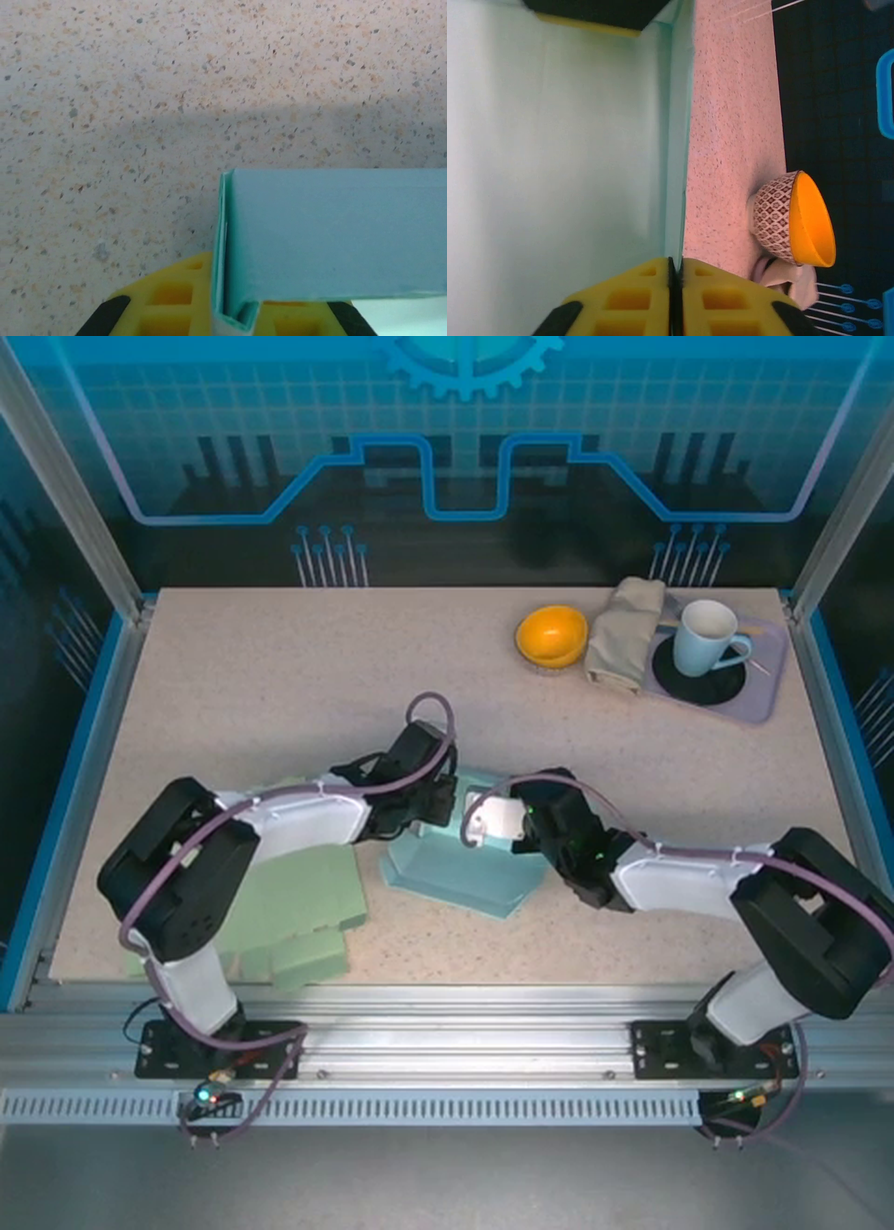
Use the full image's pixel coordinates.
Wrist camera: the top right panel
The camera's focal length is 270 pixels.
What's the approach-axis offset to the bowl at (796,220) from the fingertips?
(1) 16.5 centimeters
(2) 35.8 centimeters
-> (1) 16.5 centimeters
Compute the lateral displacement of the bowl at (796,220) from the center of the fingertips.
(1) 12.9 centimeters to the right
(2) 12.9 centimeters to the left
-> (1) 12.9 centimeters to the right
